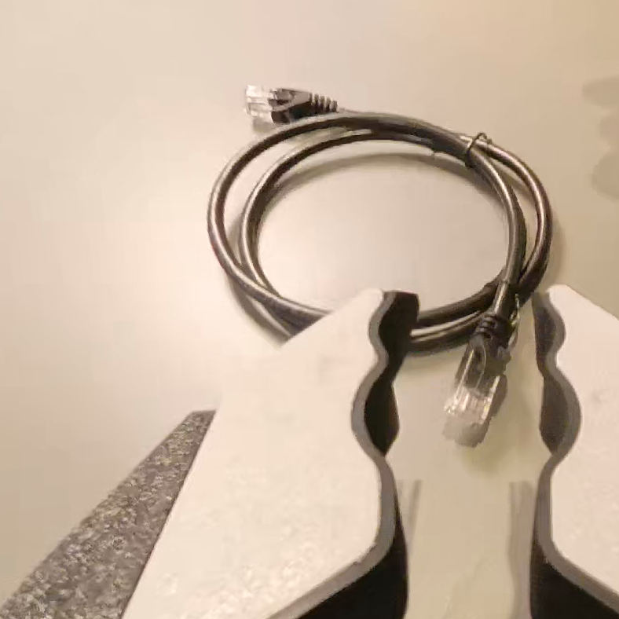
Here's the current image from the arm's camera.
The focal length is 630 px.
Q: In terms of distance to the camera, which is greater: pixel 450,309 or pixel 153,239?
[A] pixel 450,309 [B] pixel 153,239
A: [B] pixel 153,239
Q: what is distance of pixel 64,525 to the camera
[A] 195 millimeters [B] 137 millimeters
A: [A] 195 millimeters
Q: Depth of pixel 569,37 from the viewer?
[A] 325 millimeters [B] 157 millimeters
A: [A] 325 millimeters
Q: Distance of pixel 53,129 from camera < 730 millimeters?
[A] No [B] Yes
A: [B] Yes
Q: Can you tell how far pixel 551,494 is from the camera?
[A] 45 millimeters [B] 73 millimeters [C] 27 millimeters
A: [B] 73 millimeters
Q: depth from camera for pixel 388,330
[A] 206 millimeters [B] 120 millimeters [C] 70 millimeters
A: [B] 120 millimeters
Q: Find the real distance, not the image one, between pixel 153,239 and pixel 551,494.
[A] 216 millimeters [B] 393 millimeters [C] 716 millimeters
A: [A] 216 millimeters
